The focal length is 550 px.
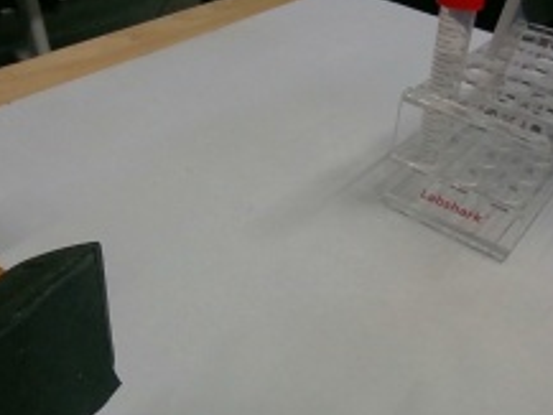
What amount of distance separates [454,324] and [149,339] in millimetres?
140

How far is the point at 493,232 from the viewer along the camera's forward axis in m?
0.292

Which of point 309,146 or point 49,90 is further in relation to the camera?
point 49,90

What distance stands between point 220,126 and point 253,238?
120 mm

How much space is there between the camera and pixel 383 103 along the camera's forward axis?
0.430 m

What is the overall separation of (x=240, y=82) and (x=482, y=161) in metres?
0.221

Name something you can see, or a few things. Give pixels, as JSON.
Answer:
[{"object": "clear rack", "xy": [508, 131]}]

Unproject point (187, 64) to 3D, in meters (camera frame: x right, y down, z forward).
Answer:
(-0.072, -0.116, 0.468)

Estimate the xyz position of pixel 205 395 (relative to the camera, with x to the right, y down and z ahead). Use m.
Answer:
(-0.028, 0.076, 0.221)

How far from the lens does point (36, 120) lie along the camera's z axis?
0.387 meters

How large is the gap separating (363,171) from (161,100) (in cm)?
16.1

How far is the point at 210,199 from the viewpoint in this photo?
0.325 m

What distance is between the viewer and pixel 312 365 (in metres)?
0.234

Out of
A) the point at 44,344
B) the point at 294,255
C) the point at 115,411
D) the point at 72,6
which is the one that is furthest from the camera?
the point at 72,6

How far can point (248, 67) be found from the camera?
1.535 ft

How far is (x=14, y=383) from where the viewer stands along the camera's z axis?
69 millimetres

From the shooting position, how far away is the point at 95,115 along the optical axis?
15.61 inches

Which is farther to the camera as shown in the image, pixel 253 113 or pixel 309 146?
pixel 253 113
